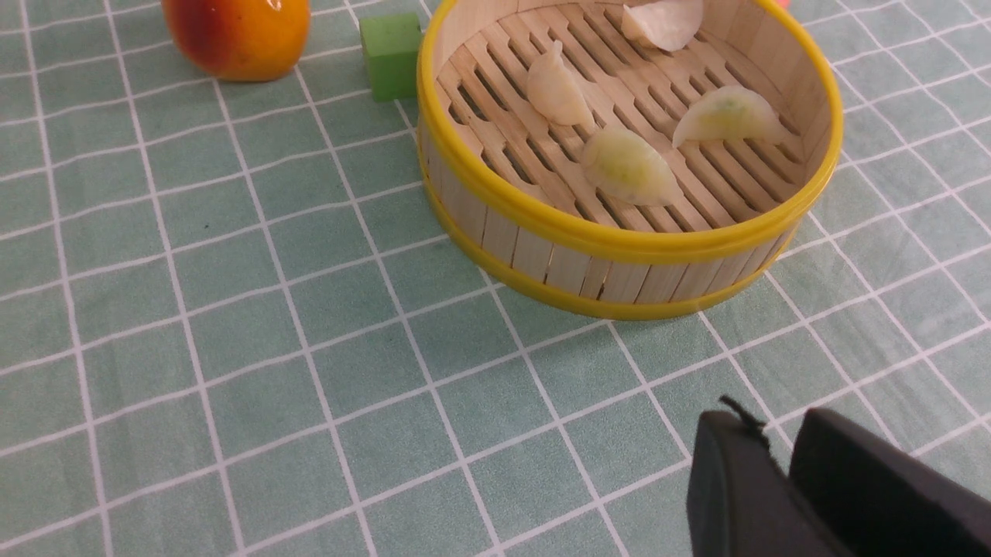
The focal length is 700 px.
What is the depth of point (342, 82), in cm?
43.8
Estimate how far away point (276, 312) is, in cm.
34.6
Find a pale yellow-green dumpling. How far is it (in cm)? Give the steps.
Location: (624, 165)
Edge pixels: (585, 145), (682, 194)
Span in pixels = √((682 - 585)² + (194 - 145)²) = 109 px
Real span ≈ 5.7 cm
Depth = focal length · real span / span in pixels = 700 · 5.7 / 109 = 36.6 cm
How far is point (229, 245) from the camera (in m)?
0.365
